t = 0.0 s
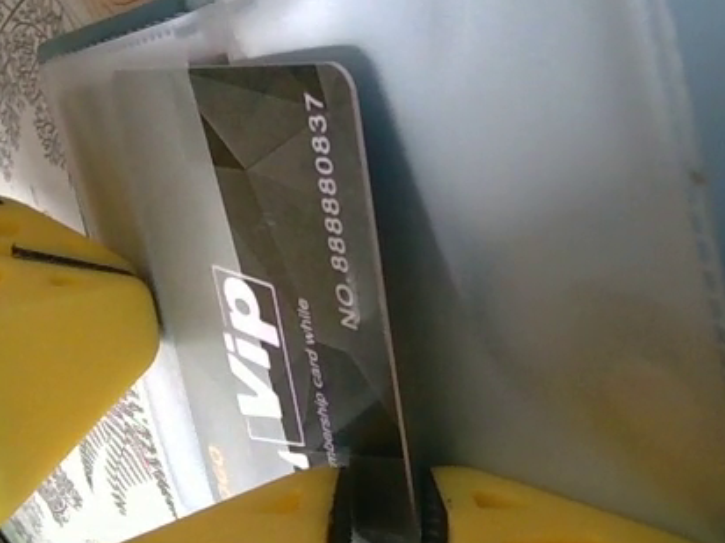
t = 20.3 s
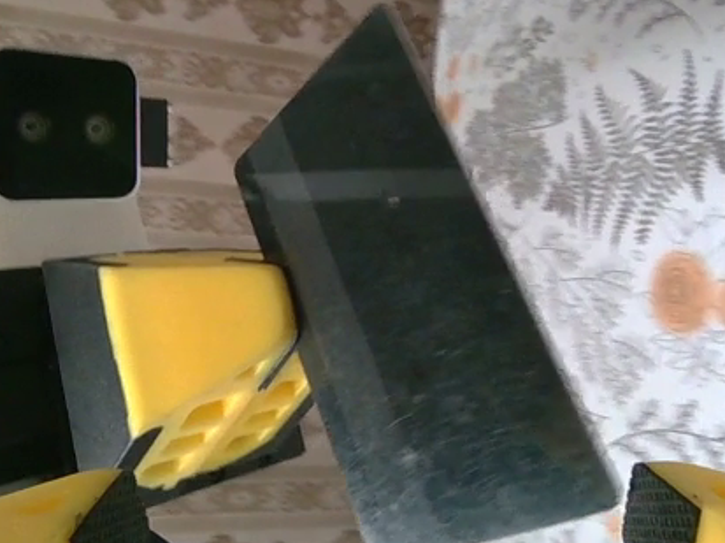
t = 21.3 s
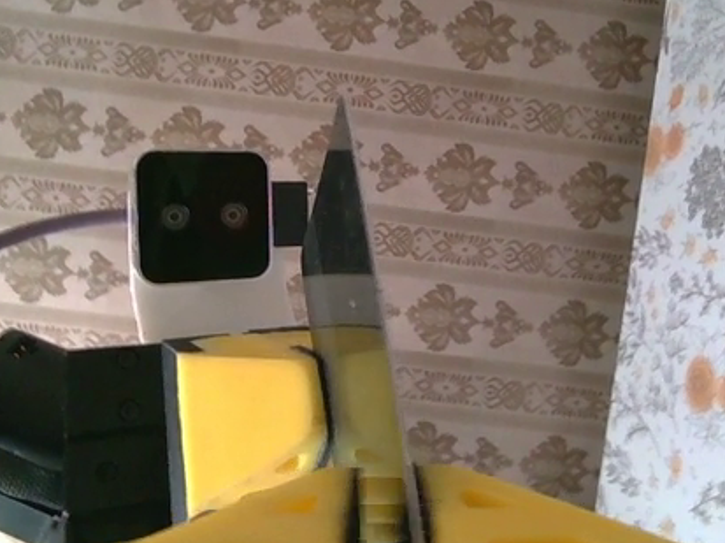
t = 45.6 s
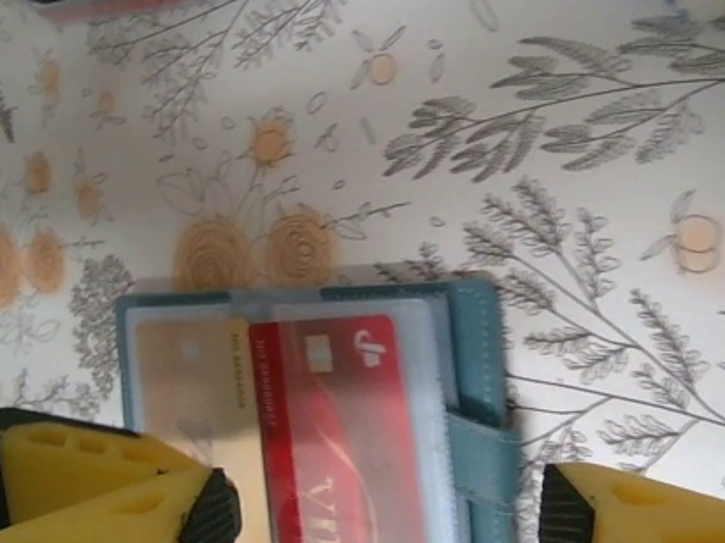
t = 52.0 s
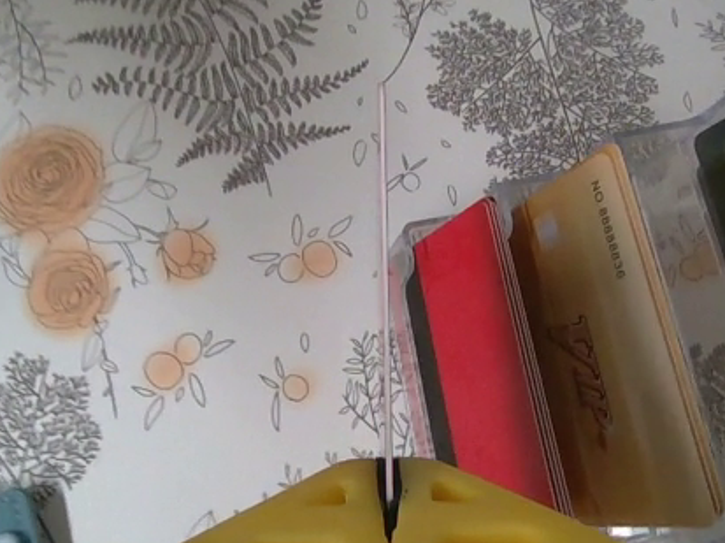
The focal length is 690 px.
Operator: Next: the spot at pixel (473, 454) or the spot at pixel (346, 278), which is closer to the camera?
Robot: spot at pixel (473, 454)
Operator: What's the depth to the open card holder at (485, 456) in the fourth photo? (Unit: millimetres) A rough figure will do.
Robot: 181
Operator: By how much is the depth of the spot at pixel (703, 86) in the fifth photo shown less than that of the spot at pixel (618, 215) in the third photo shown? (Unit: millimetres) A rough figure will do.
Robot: 437
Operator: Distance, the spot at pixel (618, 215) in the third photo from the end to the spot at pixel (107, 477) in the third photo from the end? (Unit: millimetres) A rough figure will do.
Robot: 605
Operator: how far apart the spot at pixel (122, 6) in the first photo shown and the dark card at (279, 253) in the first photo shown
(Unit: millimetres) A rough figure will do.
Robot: 61
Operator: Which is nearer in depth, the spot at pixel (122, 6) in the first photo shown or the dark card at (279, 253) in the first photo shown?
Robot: dark card at (279, 253) in the first photo shown
